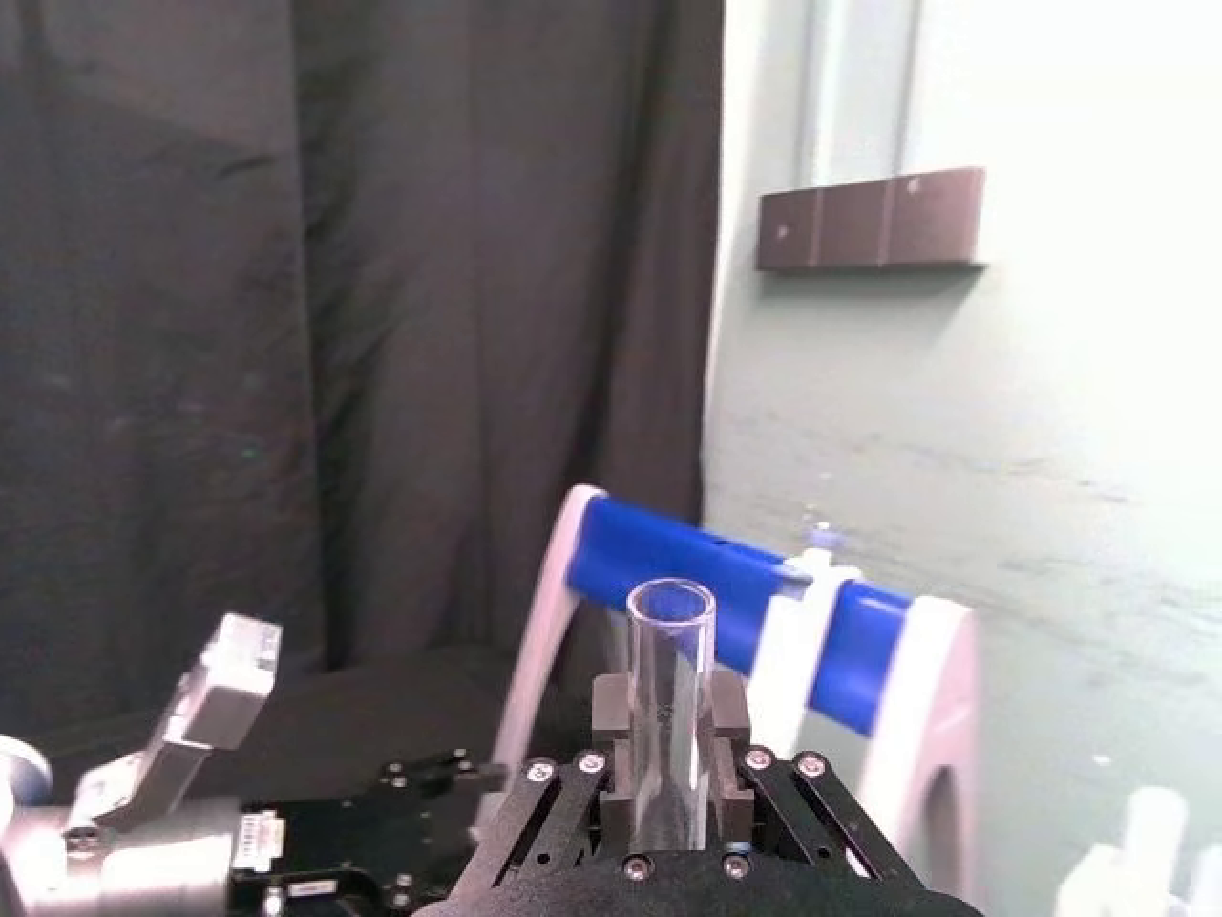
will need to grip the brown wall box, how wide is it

8.8 cm.

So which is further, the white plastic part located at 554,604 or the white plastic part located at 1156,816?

The white plastic part located at 554,604.

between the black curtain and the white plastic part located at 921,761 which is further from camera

The black curtain.

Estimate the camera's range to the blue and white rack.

37.4 cm.

